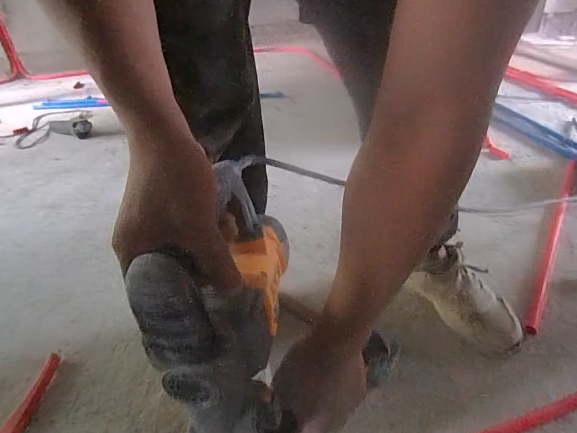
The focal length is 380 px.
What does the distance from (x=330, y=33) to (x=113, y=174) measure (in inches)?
42.70

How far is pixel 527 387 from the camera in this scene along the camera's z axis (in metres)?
0.604

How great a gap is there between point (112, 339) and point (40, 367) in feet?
0.422

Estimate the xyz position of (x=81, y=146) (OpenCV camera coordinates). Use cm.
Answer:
(-77.9, -26.4, 146.4)

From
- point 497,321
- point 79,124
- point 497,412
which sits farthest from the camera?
point 79,124

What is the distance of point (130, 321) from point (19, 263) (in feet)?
1.418

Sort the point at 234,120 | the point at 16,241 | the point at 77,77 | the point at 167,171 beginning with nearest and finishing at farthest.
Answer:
the point at 167,171 → the point at 234,120 → the point at 16,241 → the point at 77,77

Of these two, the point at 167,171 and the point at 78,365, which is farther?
the point at 78,365

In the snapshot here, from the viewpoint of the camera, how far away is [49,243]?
41.93 inches

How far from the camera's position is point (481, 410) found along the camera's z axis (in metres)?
0.588

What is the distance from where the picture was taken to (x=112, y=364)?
731 millimetres

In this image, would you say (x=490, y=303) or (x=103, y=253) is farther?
(x=103, y=253)

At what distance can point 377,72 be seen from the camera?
0.467 m

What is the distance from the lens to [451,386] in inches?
24.44

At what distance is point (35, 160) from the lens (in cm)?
145.6

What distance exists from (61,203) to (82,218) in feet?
0.512

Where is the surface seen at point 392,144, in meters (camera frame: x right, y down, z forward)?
(0.081, -0.055, 0.292)

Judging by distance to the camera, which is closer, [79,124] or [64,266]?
[64,266]

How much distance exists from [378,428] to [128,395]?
42.8cm

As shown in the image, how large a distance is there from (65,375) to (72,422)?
99 mm

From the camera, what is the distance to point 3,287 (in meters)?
0.945

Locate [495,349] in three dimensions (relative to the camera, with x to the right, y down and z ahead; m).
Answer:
(0.359, 0.230, 0.650)

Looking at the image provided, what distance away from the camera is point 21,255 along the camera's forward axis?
103.6cm
